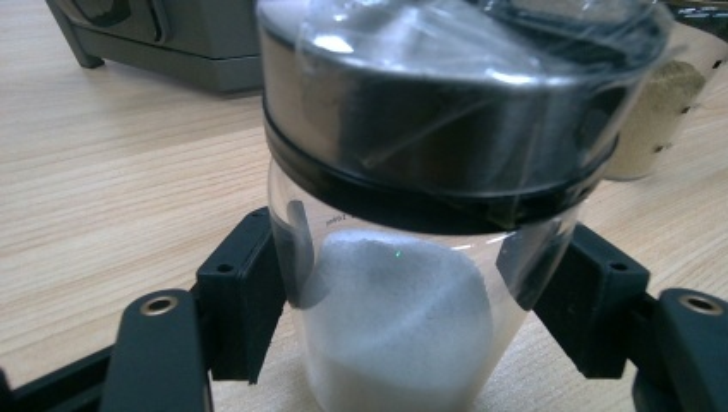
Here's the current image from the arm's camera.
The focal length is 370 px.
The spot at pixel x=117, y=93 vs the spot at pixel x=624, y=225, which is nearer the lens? The spot at pixel x=624, y=225.
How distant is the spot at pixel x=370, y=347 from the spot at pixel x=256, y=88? Approx. 8.7 inches.
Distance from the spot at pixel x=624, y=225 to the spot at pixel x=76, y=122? Approx. 11.9 inches.
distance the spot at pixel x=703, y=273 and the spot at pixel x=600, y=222 Approx. 1.7 inches.
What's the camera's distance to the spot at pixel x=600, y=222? Approx. 6.9 inches.
